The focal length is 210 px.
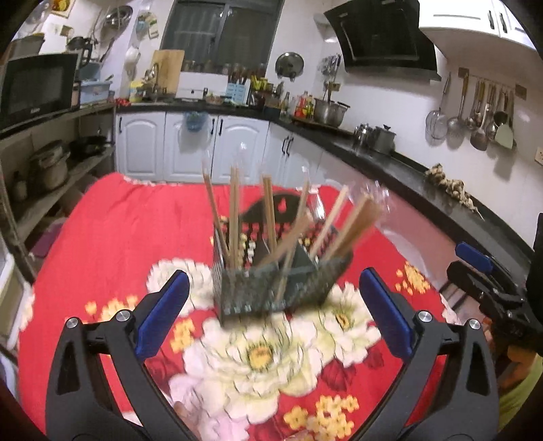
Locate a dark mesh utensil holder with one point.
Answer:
(272, 288)

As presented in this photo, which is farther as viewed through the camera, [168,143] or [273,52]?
[273,52]

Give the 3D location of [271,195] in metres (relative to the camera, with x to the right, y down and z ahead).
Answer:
(0.001, -0.024, 0.250)

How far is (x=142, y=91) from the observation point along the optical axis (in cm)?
141.4

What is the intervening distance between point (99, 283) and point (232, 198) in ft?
0.827

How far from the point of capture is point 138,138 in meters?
1.295

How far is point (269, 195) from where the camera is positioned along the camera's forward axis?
0.819ft

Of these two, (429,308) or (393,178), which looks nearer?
(429,308)

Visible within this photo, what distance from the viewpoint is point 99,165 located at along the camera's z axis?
3.824 feet

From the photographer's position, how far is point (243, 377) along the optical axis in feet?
0.621

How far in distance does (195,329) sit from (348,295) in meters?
0.259

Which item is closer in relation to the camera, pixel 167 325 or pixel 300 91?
pixel 167 325

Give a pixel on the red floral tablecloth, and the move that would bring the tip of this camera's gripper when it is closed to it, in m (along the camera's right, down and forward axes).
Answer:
[112, 244], offset (-0.291, 0.018, 0.171)

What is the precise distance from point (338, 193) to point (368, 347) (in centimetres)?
51.3

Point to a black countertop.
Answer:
(424, 183)

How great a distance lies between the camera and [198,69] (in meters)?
1.597

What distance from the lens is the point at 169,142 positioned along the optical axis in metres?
1.400

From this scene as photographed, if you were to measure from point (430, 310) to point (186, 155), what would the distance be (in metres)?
1.701

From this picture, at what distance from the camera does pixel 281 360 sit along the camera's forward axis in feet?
0.713

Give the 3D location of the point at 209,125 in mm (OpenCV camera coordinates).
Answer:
(-461, -684, 1430)
